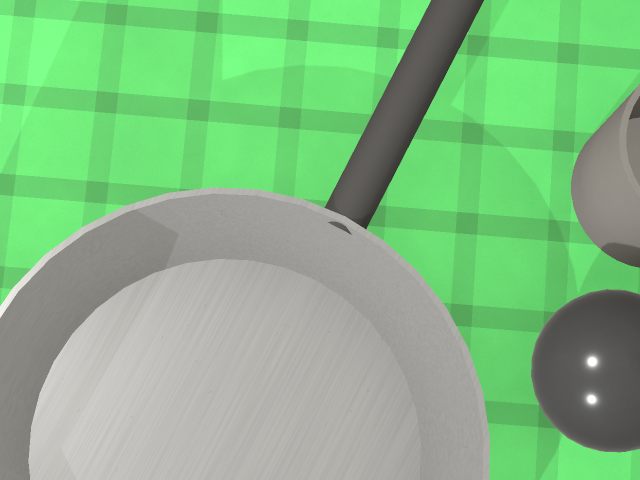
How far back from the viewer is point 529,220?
2.237ft

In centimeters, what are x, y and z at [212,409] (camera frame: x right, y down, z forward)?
(-5.1, 8.1, 65.8)

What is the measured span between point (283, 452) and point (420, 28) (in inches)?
8.24

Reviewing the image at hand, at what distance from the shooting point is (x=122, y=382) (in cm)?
65.9

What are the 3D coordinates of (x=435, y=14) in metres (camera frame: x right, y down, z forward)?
(0.053, -0.104, 0.633)

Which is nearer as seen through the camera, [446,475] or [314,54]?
[446,475]

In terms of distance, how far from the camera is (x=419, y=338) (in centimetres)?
64.6

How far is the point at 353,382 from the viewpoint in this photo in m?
0.662

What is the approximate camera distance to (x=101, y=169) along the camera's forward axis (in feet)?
2.230

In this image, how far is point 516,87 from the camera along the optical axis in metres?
0.693

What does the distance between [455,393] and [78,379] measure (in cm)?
17.9

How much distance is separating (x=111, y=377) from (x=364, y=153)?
0.162 m

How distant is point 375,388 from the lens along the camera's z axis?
0.662 metres

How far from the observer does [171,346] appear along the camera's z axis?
0.662m

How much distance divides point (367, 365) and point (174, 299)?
9.8cm

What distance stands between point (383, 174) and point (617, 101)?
0.139 m

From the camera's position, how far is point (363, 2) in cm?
69.8

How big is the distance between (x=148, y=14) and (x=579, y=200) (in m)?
0.233

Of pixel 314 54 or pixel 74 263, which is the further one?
pixel 314 54

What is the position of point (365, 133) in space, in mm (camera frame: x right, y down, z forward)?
(21, -49, 639)
